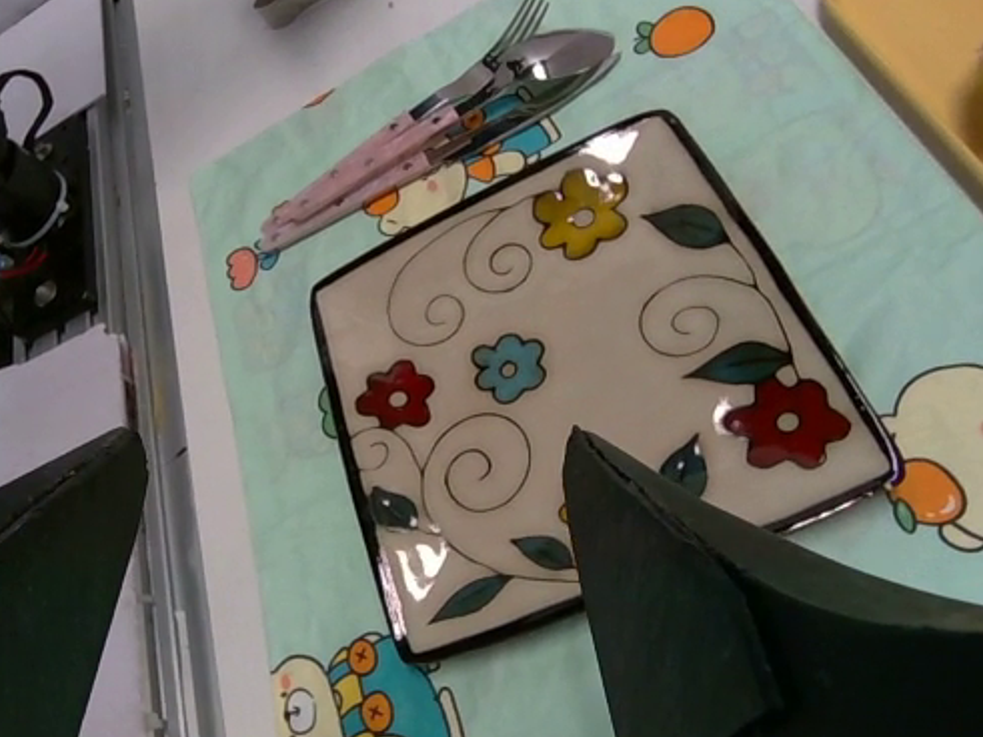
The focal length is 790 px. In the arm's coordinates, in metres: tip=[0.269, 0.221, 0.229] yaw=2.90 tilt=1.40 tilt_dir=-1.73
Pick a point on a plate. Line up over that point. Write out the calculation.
Plate: at (357, 451)
Where the gripper would land: (581, 630)
Error right in the picture ≈ -0.097 m
Error up in the picture ≈ 0.087 m
Picture right, in the arm's axes = (cos(yaw), sin(yaw)) = (cos(2.90), sin(2.90)) = (-0.971, 0.239)
Picture up, in the arm's axes = (-sin(yaw), cos(yaw)) = (-0.239, -0.971)
Move = error right × picture right + error up × picture up = -0.097 × (-0.971, 0.239) + 0.087 × (-0.239, -0.971) = (0.073, -0.108) m
Target = tip + move = (0.269, 0.221) + (0.073, -0.108) = (0.342, 0.113) m
Length of the move = √(0.073² + (-0.108)²) = 0.130 m
Lined up to begin with (within 0.02 m)? 0.130 ≥ 0.02, so no
